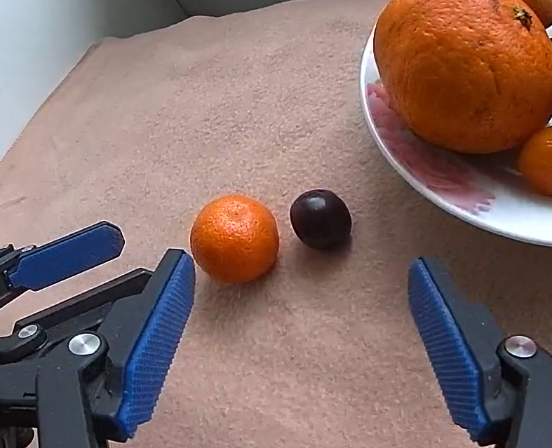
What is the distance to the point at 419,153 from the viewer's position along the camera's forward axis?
147mm

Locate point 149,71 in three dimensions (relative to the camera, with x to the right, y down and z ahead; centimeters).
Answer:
(-10.9, -12.6, 33.8)

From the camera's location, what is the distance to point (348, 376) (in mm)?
146

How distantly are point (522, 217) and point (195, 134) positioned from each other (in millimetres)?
196

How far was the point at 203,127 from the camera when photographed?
0.845 ft

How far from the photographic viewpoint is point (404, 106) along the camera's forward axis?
0.435 ft

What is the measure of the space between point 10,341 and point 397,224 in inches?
5.74

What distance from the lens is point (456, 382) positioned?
0.08 metres

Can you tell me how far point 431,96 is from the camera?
4.76 inches

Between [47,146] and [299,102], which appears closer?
[299,102]

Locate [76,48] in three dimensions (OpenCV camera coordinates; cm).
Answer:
(-23.7, -19.5, 43.4)

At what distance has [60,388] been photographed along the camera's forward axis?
6.7 centimetres

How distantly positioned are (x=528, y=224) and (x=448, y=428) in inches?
2.72

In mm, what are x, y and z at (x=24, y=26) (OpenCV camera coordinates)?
(-279, -200, 374)

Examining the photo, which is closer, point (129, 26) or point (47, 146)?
point (47, 146)

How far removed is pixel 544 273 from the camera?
0.13 m

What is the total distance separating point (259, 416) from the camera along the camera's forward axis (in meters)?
0.15

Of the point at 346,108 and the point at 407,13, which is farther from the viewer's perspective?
the point at 346,108

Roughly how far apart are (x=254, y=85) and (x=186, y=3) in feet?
1.21

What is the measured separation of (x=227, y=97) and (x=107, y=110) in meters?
0.14

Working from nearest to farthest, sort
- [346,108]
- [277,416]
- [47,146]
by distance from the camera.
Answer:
[277,416], [346,108], [47,146]

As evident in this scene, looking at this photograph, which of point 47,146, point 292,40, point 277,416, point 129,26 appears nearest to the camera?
point 277,416

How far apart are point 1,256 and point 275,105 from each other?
171mm
